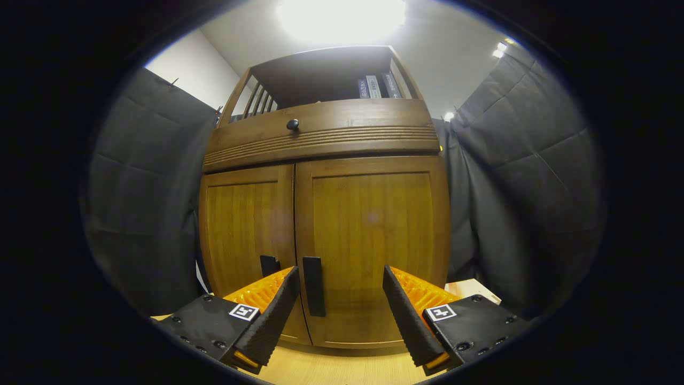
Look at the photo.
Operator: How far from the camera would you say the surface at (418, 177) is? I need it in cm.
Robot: 26.6
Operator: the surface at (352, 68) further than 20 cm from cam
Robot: yes
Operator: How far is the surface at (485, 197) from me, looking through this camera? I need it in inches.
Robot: 29.0
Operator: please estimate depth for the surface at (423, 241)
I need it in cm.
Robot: 25.3
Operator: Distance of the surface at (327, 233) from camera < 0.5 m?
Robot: yes
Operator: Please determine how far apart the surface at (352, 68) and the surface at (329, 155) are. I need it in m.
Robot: 0.535
